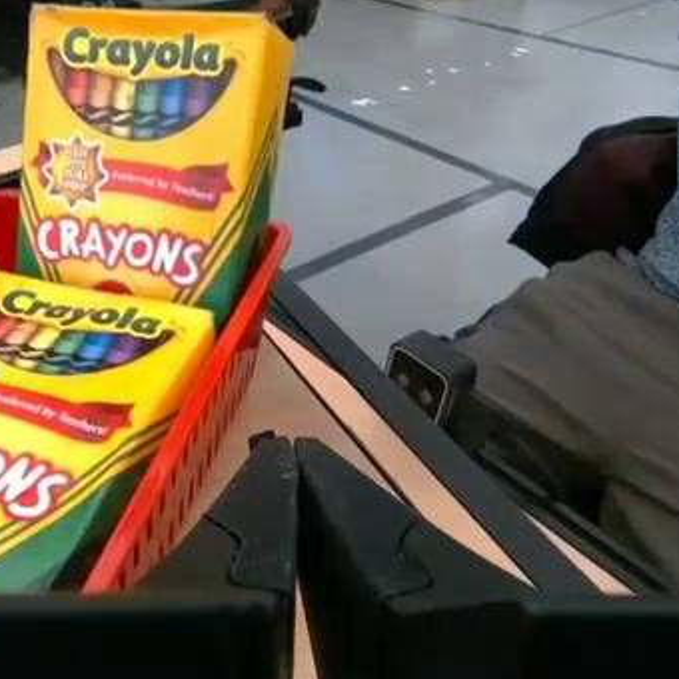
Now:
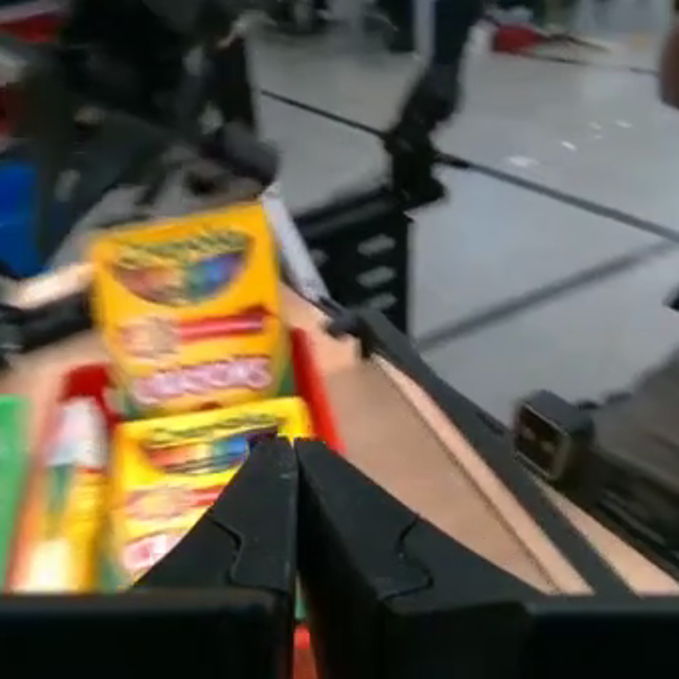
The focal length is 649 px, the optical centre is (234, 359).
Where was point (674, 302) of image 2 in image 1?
[513, 238]
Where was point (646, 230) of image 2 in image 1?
[475, 174]
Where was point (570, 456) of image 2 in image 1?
[449, 404]
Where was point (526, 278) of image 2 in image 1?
[369, 219]
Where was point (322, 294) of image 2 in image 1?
hidden
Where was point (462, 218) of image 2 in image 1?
[308, 158]
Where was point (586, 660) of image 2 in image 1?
on the gripper
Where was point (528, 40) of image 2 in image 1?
out of view
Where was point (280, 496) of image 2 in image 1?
on the gripper
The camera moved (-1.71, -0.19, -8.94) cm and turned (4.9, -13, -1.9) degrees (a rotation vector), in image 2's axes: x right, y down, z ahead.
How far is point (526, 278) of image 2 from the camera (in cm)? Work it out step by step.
In image 1: (369, 219)
Lens distortion: small
Corrected for the turn = (369, 219) rotated by (-4.9, 13, 1.9) degrees = (534, 275)
Parallax in x = 534 − 526 = 8 px, too small to triangulate
Depth ≈ 229.0 cm
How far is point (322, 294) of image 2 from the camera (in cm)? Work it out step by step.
In image 1: hidden, so can't triangulate
Depth ≈ 71.0 cm
